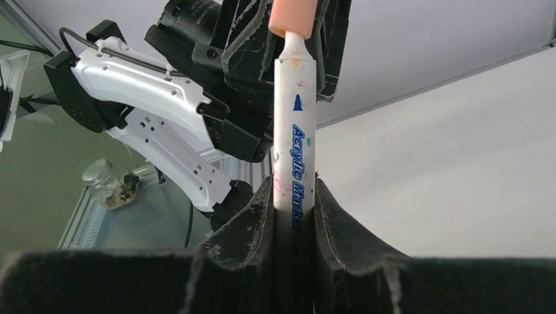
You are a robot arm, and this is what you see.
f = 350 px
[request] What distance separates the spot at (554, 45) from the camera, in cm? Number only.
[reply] 72
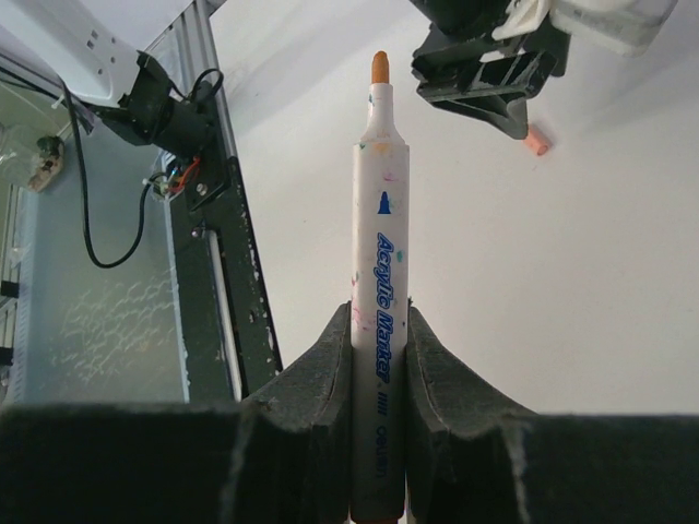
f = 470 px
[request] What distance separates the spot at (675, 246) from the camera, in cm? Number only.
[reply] 28
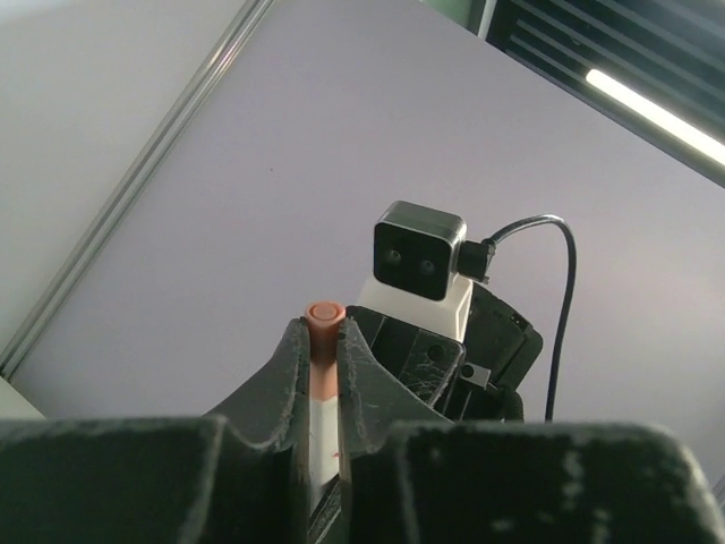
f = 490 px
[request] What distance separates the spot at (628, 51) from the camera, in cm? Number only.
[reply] 238
